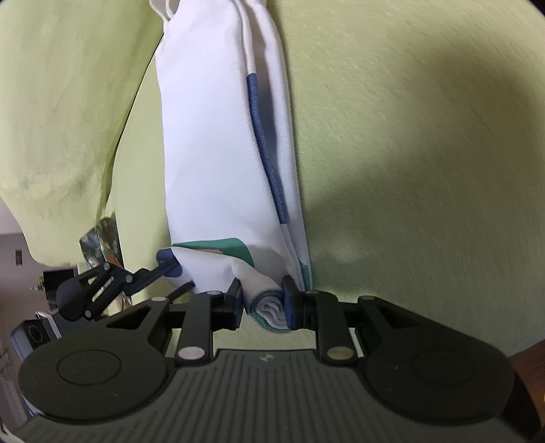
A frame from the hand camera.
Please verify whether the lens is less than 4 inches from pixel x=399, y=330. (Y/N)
Y
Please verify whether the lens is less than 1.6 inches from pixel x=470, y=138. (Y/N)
N
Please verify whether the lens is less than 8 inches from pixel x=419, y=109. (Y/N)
Y
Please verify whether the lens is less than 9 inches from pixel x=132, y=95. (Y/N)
N
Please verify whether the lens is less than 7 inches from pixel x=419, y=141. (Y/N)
Y
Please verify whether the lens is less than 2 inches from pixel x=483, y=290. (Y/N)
N
